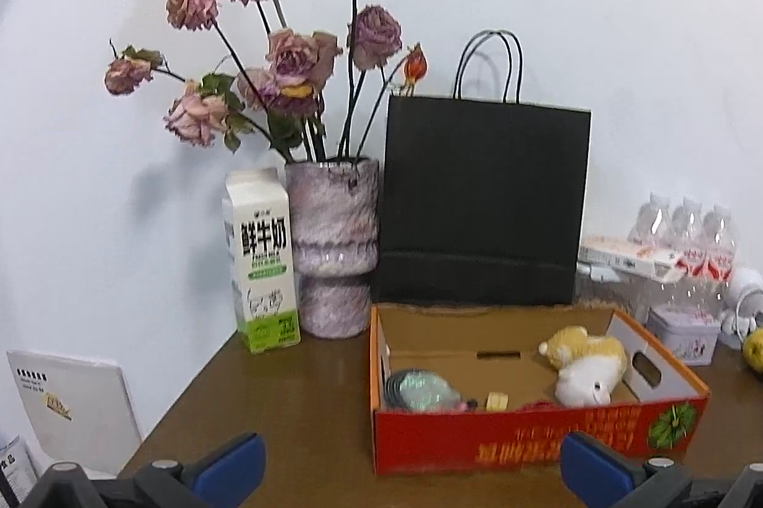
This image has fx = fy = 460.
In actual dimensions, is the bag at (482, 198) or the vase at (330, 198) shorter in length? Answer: The vase
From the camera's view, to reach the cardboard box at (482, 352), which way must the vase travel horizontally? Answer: Right
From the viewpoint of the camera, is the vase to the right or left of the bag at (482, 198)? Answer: Left
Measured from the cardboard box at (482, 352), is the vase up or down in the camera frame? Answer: Up
